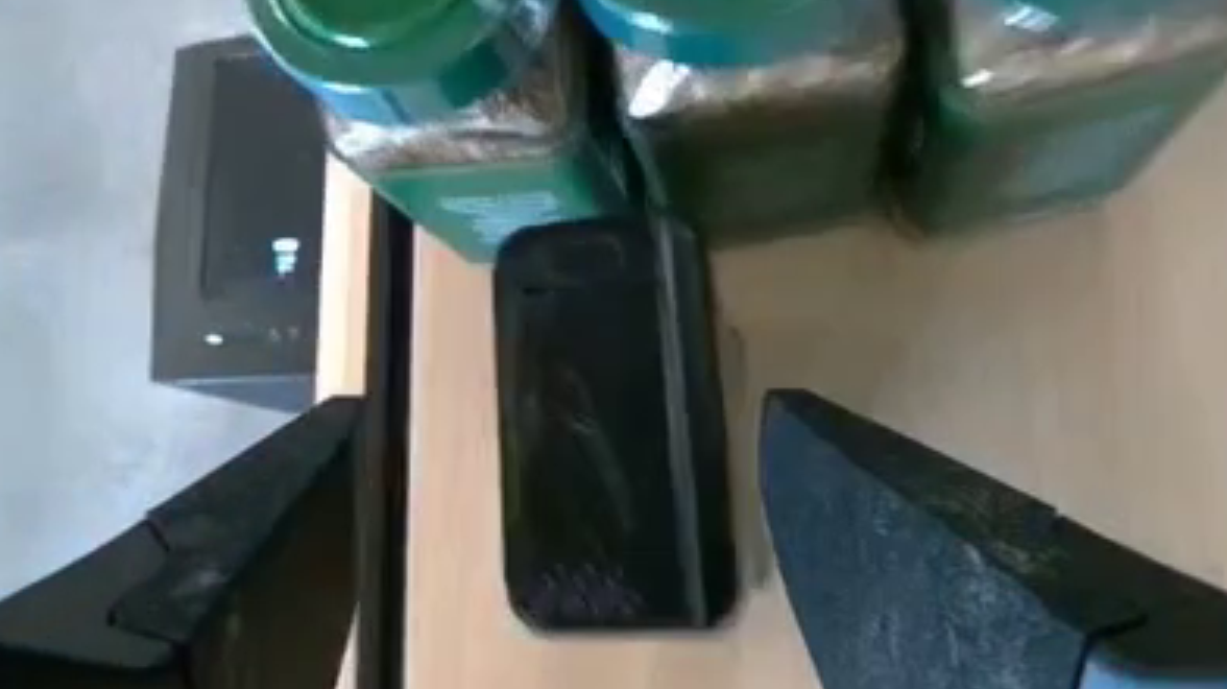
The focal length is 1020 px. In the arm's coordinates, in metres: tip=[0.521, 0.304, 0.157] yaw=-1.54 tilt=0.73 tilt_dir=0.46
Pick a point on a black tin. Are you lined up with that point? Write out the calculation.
Black tin: pixel (615, 421)
Going straight down, the gripper lands at: (631, 463)
Offset right in the picture ≈ -0.002 m
Offset up in the picture ≈ 0.005 m
Picture right, in the arm's axes = (cos(yaw), sin(yaw)) = (cos(-1.54), sin(-1.54)) = (0.031, -1.000)
Picture up, in the arm's axes = (-sin(yaw), cos(yaw)) = (1.000, 0.031)
Move = offset right × picture right + offset up × picture up = -0.002 × (0.031, -1.000) + 0.005 × (1.000, 0.031) = (0.005, 0.002) m
Target = tip + move = (0.521, 0.304) + (0.005, 0.002) = (0.526, 0.306) m
Distance to move = √(0.005² + 0.002²) = 0.005 m
Lined up (within 0.02 m)? 0.005 < 0.02, so yes
